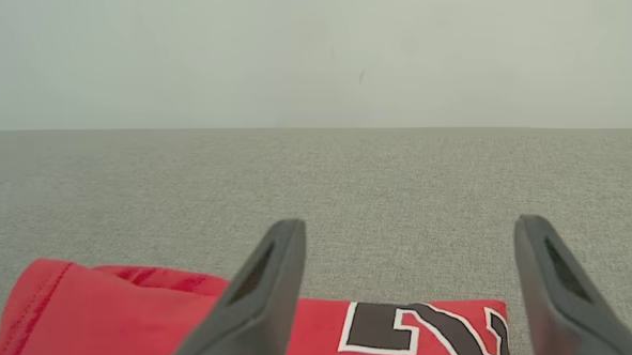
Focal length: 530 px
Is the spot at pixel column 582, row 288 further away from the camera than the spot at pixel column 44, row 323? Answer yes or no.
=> no
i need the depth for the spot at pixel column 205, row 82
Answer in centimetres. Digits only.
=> 74.8
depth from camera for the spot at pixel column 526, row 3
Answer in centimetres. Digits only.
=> 57.5
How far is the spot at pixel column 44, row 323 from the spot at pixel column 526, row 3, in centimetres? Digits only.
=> 55.1
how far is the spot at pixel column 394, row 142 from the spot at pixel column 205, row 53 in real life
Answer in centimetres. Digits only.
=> 36.2
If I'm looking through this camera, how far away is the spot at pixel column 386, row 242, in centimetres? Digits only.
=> 31.6
